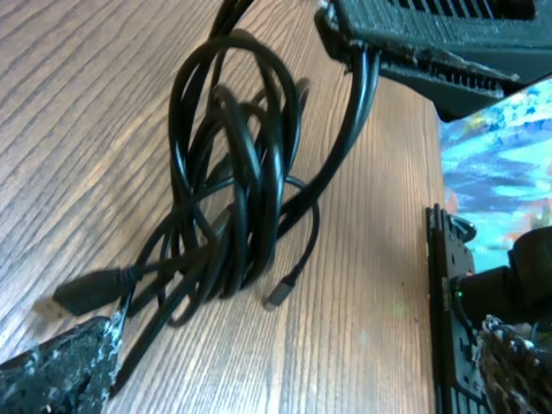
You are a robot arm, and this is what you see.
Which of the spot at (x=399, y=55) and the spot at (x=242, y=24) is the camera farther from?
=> spot at (x=242, y=24)
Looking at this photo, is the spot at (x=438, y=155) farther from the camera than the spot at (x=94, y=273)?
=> yes
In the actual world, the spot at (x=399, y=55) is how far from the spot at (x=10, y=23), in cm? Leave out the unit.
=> 25.6
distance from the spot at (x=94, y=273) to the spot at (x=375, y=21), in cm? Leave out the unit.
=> 19.1
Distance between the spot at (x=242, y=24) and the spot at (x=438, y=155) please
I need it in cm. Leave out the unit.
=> 42.3
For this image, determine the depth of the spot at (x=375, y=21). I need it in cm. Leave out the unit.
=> 10.0
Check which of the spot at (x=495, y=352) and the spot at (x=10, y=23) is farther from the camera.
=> spot at (x=10, y=23)
